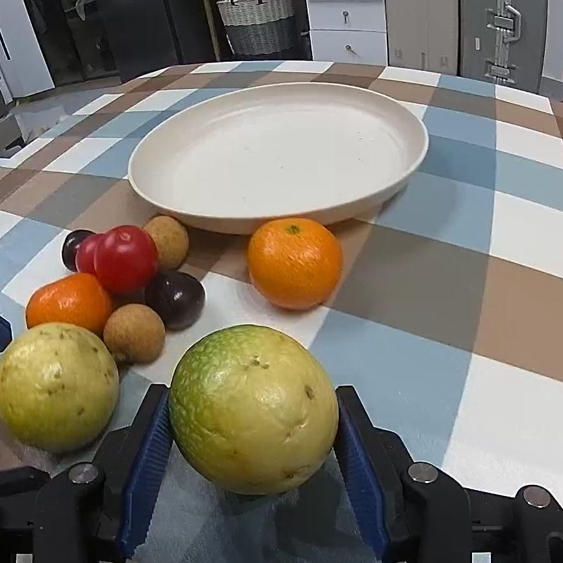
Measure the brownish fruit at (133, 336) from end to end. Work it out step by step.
Real size ≈ 2.4 cm
Edge pixels: (133, 303), (133, 363)
Size in the image = 363 − 303 = 60 px
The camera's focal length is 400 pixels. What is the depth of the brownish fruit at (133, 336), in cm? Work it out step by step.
Depth = focal length × real size ÷ size in the image = 400 × 2.4 ÷ 60 = 16.0 cm
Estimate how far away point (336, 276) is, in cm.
15.8
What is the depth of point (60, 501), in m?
0.07
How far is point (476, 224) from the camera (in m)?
0.19
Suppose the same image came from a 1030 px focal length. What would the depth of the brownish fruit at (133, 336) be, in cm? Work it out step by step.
Depth = focal length × real size ÷ size in the image = 1030 × 2.4 ÷ 60 = 41.2 cm
